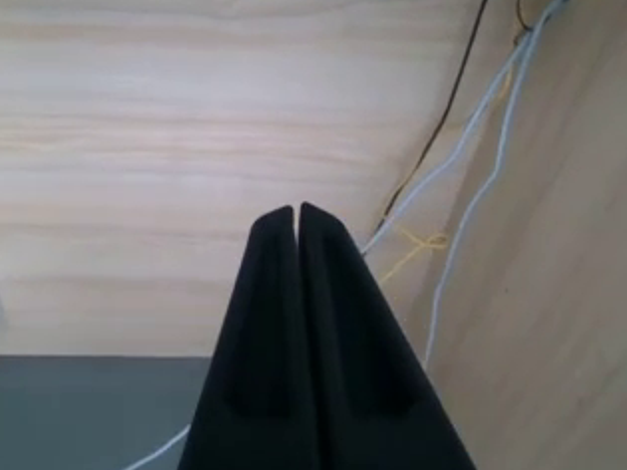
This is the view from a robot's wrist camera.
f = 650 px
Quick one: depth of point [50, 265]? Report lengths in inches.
39.7
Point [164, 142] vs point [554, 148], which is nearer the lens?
point [554, 148]
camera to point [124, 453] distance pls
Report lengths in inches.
42.0
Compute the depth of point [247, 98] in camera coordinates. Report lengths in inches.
33.3
